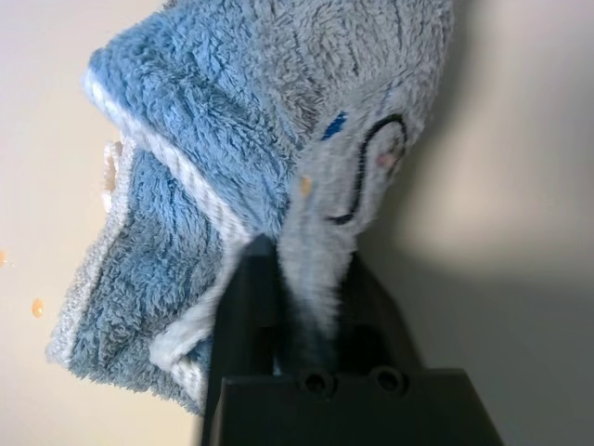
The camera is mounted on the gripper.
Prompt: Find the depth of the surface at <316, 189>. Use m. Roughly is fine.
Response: 0.10

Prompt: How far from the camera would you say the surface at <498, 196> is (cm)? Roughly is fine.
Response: 13

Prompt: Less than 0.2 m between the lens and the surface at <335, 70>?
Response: yes

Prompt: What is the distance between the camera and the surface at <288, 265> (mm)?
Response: 100

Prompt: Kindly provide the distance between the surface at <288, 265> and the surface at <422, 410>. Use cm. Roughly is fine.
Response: 5

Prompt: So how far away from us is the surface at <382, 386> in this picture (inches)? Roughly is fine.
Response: 3

